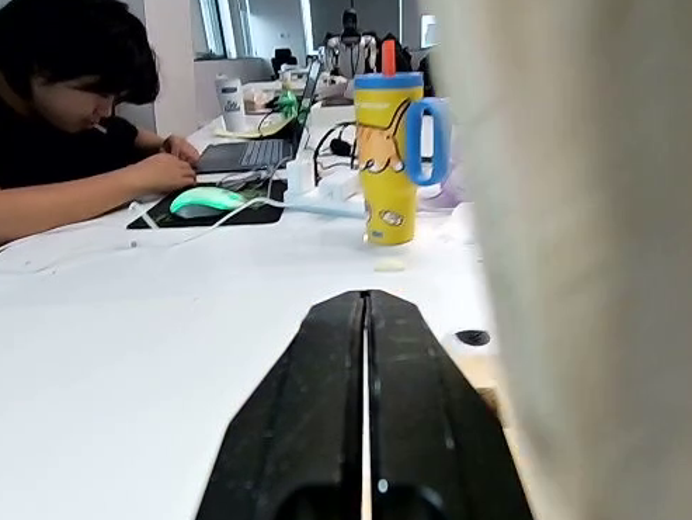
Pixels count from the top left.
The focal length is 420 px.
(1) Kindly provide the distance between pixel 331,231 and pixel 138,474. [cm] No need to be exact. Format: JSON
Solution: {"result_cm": 42}
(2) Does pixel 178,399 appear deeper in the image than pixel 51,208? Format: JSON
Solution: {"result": false}
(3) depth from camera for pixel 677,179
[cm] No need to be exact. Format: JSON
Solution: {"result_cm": 6}
